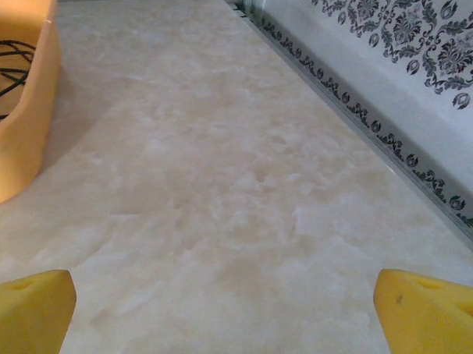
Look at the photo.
(1) Where does the orange tub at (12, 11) lie vertically with respect to the gripper's line of approach, according to the wrist camera (cm)? Roughly is fine. Positive means up.
Solution: +8
(2) Looking at the gripper, is the orange tub off to its left or its right?
Solution: left
(3) What's the remaining forward stroke to the orange tub (cm)? Roughly is fine.
Solution: 28
